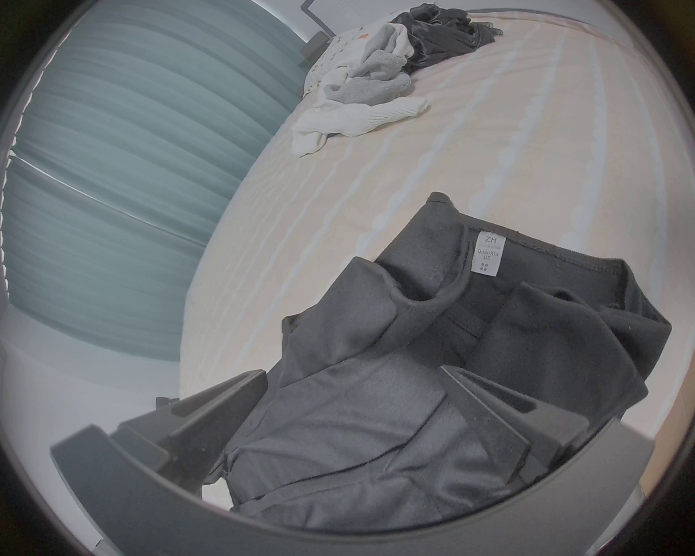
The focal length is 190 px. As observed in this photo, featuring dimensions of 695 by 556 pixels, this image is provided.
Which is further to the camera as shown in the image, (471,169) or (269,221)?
(269,221)

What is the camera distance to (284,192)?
381 mm

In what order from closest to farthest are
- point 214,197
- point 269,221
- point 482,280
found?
point 482,280 < point 269,221 < point 214,197

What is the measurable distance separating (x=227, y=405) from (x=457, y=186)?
0.710 feet

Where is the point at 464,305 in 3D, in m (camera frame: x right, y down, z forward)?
(0.081, 0.019, 0.115)

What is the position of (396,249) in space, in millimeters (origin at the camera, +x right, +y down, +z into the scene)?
(43, -24, 156)

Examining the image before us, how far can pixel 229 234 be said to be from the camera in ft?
2.029

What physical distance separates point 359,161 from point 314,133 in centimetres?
17.9

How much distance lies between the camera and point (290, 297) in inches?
9.76

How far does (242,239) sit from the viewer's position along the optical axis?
1.563 ft

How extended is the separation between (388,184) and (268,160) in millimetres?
664

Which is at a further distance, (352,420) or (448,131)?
(448,131)

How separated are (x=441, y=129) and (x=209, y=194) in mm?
1494

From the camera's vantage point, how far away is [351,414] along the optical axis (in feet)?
0.438

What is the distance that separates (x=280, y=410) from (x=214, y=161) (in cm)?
149.2

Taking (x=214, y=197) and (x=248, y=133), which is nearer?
(x=248, y=133)

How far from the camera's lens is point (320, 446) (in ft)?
0.457

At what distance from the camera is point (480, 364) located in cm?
9.5

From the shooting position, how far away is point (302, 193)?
323 mm

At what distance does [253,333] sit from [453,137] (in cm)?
38.6

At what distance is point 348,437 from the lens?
129 mm

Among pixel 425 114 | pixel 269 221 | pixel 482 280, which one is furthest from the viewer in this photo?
pixel 269 221

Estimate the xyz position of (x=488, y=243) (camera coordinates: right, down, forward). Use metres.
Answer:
(0.100, -0.024, 0.113)
